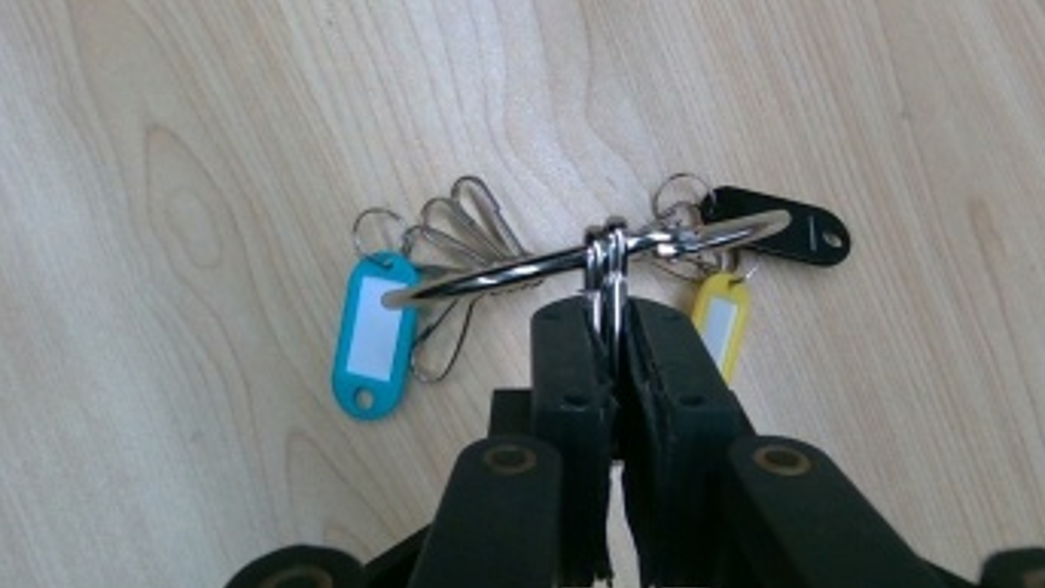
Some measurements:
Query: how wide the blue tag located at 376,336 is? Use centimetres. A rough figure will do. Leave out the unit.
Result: 2
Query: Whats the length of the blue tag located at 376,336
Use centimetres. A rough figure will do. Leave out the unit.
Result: 5
